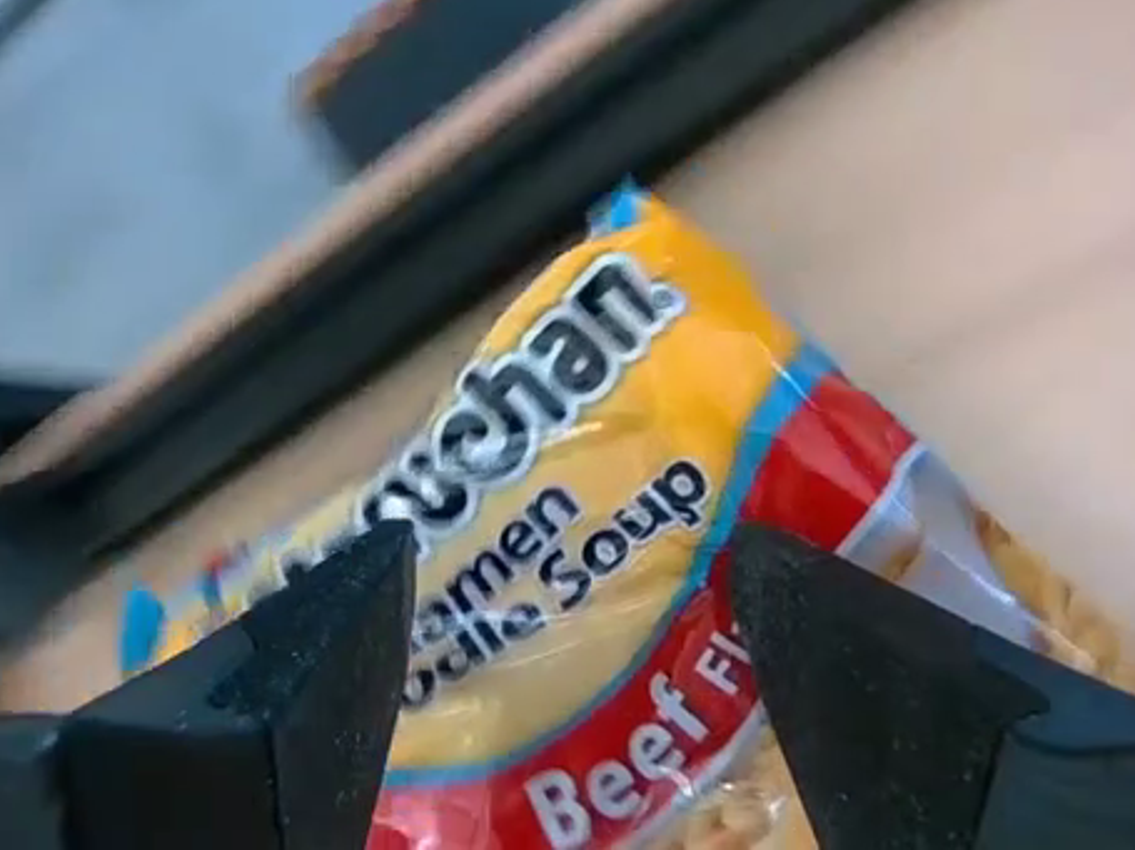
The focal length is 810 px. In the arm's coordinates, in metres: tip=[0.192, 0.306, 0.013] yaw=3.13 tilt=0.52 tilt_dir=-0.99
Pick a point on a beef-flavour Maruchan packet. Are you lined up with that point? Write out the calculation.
Beef-flavour Maruchan packet: at (649, 417)
Going straight down, the gripper lands at: (573, 550)
Error right in the image ≈ 0.012 m
Error up in the image ≈ 0.017 m
Image right, in the arm's axes = (cos(yaw), sin(yaw)) = (cos(3.13), sin(3.13)) = (-1.000, 0.012)
Image up, in the arm's axes = (-sin(yaw), cos(yaw)) = (-0.012, -1.000)
Move = error right × image right + error up × image up = 0.012 × (-1.000, 0.012) + 0.017 × (-0.012, -1.000) = (-0.012, -0.017) m
New position = tip + move = (0.192, 0.306) + (-0.012, -0.017) = (0.180, 0.289) m
Distance to move = √((-0.012)² + (-0.017)²) = 0.021 m
Lined up (within 0.02 m)? 0.021 ≥ 0.02, so no
